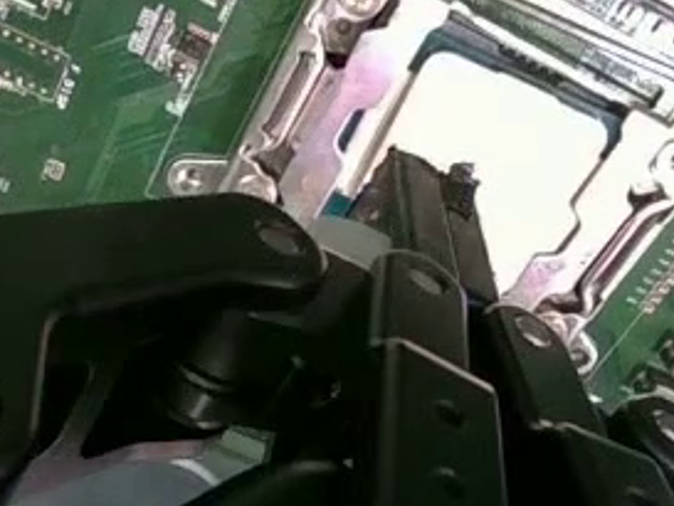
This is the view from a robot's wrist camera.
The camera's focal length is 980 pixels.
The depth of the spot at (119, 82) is 0.190 m.
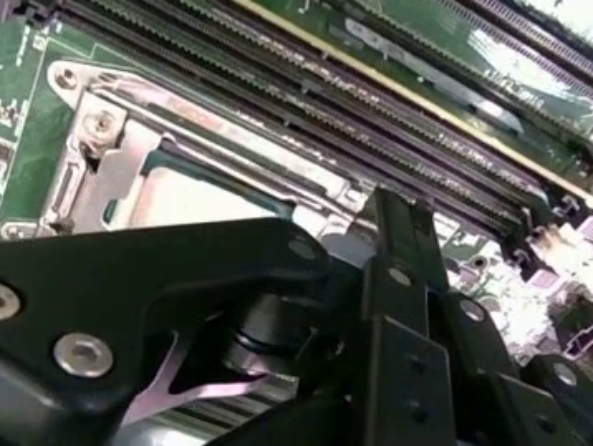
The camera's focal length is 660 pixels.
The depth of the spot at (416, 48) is 0.153 m.
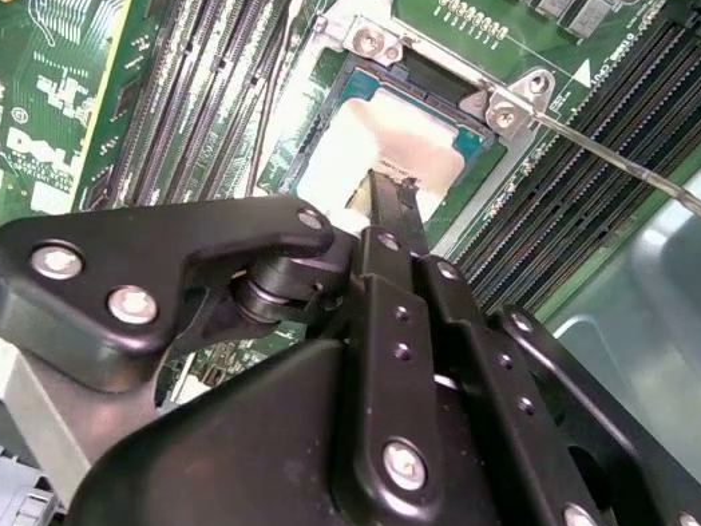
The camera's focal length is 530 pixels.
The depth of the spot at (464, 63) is 0.151 m.
